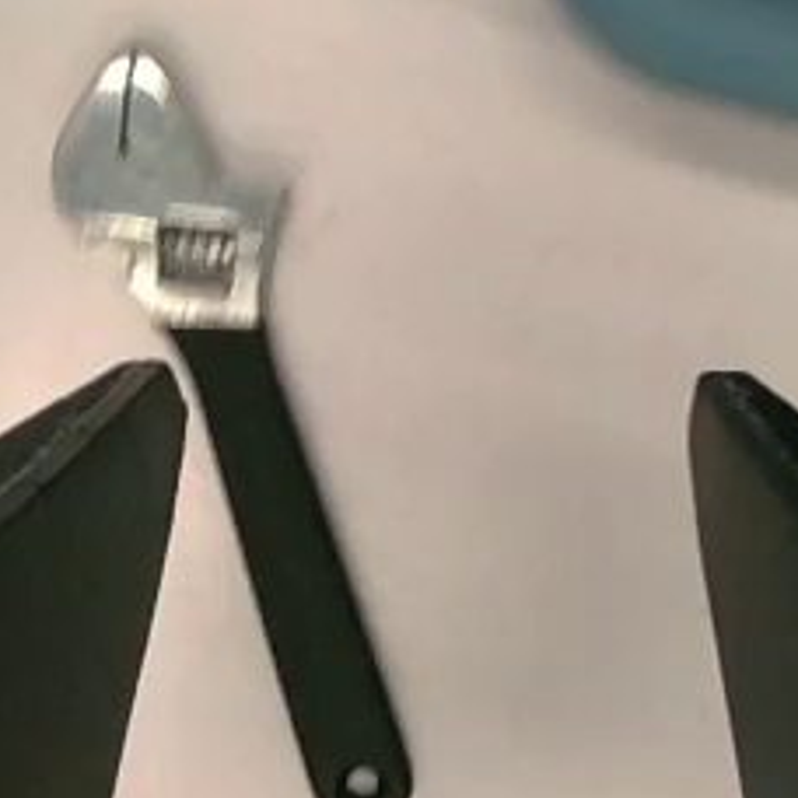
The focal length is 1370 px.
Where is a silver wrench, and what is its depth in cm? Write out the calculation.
Pixel: (138, 183)
Edge pixels: (109, 60), (398, 721)
Size in pixels = √((398 - 109)² + (721 - 60)²) = 721 px
Real size ≈ 16.7 cm
Distance from the camera = focal length × real size / size in pixels = 1370 × 16.7 / 721 = 31.7 cm
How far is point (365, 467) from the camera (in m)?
0.315
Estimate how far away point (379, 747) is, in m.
0.323
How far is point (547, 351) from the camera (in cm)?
31.1
